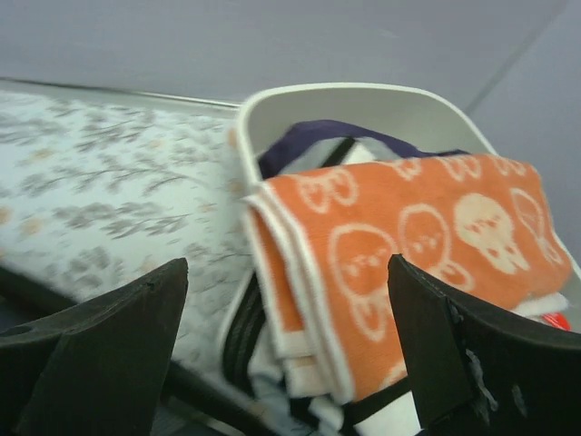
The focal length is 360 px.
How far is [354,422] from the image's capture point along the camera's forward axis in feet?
0.60

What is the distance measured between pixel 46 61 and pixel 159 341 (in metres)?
0.38

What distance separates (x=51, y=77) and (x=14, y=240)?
197 mm

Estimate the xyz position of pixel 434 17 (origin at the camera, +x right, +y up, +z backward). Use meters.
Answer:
(0.151, 0.215, -0.371)

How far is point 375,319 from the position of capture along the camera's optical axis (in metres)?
0.19

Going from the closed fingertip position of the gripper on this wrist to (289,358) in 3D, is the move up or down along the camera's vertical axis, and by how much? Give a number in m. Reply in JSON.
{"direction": "down", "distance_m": 0.052}

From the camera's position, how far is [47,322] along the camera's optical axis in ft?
0.27

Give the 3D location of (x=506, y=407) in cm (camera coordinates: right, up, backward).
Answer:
(4.2, -3.6, -6.8)

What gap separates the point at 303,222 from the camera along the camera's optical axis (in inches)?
7.77

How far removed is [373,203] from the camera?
0.22m

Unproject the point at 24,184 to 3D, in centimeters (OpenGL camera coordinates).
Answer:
(-22.7, 3.2, -30.1)

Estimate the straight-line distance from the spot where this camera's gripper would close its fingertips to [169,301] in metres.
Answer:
0.05

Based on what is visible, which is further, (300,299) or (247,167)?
(247,167)

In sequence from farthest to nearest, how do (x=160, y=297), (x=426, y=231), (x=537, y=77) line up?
(x=537, y=77) > (x=426, y=231) > (x=160, y=297)

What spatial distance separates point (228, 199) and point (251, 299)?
0.16 m

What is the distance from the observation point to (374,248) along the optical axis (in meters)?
0.21

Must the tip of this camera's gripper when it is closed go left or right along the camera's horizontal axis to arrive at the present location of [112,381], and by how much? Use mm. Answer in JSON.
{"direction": "left", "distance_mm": 42}

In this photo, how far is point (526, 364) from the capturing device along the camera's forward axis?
62 mm

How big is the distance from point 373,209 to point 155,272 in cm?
13.9

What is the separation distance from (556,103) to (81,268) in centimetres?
48.8

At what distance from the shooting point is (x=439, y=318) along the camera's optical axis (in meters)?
0.10

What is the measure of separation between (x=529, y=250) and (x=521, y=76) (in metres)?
0.27

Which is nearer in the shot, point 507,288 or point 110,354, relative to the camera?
point 110,354

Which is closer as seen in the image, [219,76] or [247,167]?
[247,167]

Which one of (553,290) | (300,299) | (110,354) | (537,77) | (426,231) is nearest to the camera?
(110,354)

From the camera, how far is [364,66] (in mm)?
414

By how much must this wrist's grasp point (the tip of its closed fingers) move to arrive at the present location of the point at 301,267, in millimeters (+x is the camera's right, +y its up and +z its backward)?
(7, -5, -39)
